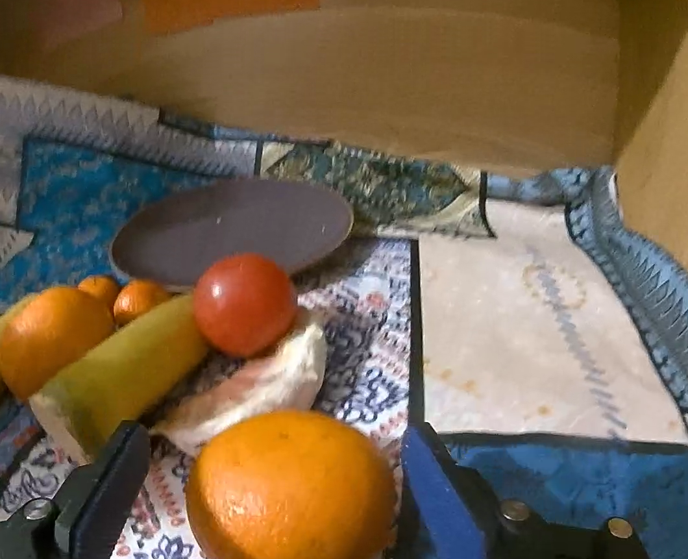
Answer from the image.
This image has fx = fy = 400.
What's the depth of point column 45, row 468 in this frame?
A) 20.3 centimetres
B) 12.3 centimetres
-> B)
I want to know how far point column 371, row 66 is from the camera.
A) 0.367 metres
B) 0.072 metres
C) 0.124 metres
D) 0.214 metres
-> A)
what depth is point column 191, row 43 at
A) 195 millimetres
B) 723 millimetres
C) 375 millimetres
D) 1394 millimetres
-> C)
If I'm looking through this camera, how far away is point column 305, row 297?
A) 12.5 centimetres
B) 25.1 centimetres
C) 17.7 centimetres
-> B)
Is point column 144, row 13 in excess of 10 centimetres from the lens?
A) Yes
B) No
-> A)
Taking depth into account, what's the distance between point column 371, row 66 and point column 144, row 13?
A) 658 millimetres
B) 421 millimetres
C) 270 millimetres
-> C)
